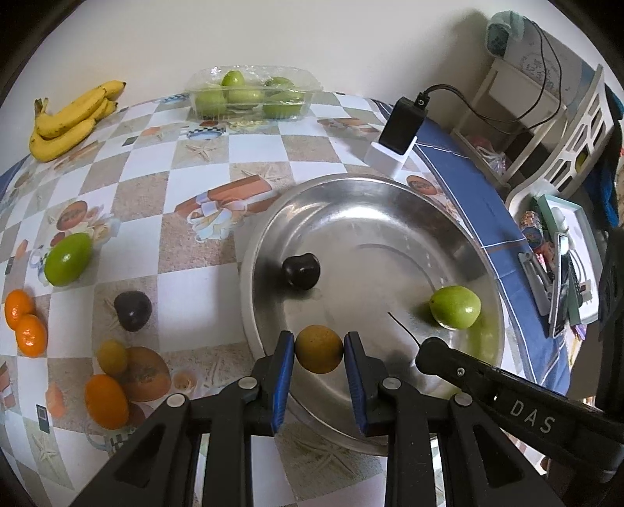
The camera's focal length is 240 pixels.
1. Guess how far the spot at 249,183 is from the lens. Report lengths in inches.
8.4
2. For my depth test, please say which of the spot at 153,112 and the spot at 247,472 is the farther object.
spot at 153,112
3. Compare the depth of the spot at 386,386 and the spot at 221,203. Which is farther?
spot at 221,203
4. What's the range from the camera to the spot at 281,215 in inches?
6.7
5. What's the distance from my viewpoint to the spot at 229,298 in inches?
6.4
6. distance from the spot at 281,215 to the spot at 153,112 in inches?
13.0
